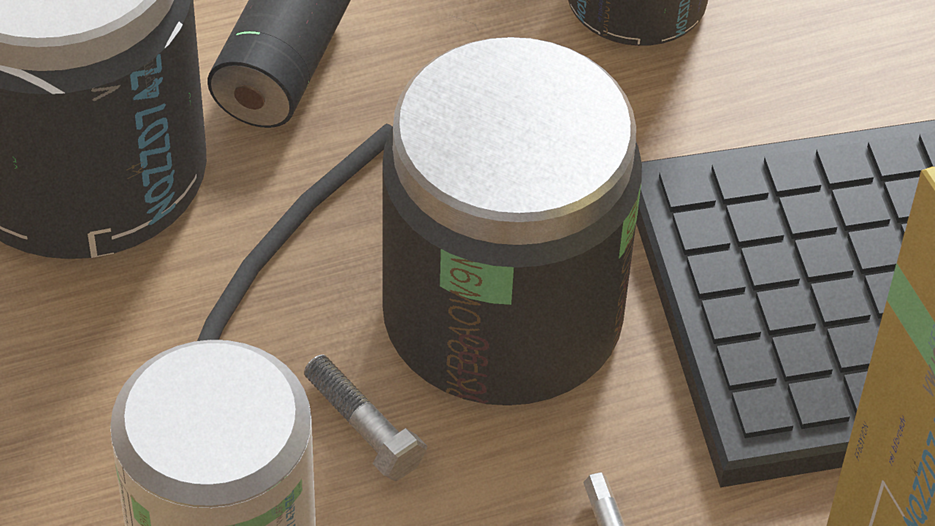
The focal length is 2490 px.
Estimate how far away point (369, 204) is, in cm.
87.5
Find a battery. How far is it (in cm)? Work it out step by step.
Position in the image: (272, 58)
Opposite edges: (233, 29), (315, 70)
Size in the image = √((315 - 233)² + (70 - 29)²) = 92 px
Actual size ≈ 3.3 cm
Depth = focal length × actual size / size in the image = 2490 × 3.3 / 92 = 89.3 cm
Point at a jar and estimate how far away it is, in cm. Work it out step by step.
Position in the image: (508, 220)
Opposite edges: (512, 37), (512, 405)
Size in the image = 405 - 37 = 368 px
Actual size ≈ 12.1 cm
Depth = focal length × actual size / size in the image = 2490 × 12.1 / 368 = 81.9 cm
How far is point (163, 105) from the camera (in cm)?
81.3
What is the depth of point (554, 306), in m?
0.778
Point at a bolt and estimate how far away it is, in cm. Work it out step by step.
Position in the image: (367, 420)
Opposite edges: (308, 363), (414, 469)
Size in the image = √((414 - 308)² + (469 - 363)²) = 150 px
Actual size ≈ 5.1 cm
Depth = focal length × actual size / size in the image = 2490 × 5.1 / 150 = 84.7 cm
